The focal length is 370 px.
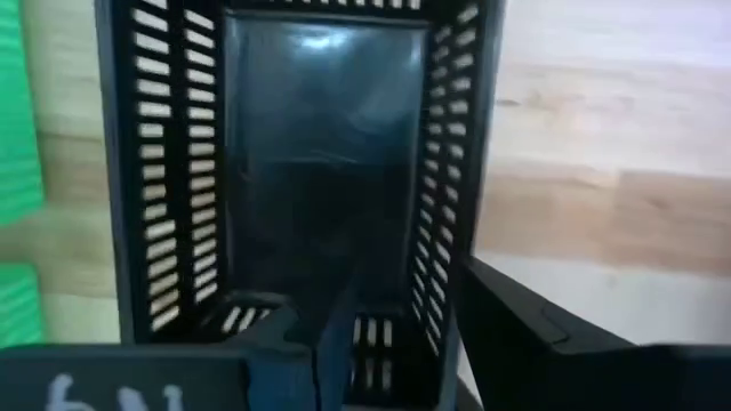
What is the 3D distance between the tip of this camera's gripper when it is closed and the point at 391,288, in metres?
0.065

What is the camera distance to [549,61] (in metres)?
0.155

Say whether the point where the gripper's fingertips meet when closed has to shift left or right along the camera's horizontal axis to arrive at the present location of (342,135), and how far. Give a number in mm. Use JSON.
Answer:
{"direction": "left", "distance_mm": 23}

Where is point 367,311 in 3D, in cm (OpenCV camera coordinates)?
(-0.2, 4.8, 17.2)

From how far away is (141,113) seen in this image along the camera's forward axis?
0.377 ft

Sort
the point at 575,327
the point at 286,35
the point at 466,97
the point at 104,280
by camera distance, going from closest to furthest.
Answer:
the point at 575,327, the point at 466,97, the point at 286,35, the point at 104,280

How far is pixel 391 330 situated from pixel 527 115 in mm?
111

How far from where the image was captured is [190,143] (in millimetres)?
140

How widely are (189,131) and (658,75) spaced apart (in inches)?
7.58

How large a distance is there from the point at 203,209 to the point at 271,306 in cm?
5.2

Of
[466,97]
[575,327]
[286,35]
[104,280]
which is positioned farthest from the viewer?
[104,280]

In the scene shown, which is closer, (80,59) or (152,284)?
(152,284)

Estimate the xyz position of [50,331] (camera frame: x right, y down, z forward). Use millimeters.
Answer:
(-163, 63, 185)

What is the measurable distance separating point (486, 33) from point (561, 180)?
3.44 inches

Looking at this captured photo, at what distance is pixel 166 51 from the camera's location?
4.97 inches

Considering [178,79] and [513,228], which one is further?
[513,228]

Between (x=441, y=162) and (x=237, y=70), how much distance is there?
9.4 cm

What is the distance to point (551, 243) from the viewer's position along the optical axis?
17.0 centimetres

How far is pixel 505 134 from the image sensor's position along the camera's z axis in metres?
0.161

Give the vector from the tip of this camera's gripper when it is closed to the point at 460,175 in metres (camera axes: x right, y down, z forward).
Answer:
(0.018, -0.029, 0.008)

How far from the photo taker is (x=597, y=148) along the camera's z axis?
0.161 m

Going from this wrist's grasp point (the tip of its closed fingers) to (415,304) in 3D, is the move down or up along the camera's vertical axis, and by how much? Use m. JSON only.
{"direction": "down", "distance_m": 0.024}

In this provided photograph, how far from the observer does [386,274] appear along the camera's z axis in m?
0.171

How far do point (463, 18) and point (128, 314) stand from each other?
0.146 metres

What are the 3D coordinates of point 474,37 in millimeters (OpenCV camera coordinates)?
(31, -51, 111)

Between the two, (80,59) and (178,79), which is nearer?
(178,79)

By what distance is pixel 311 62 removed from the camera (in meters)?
0.154
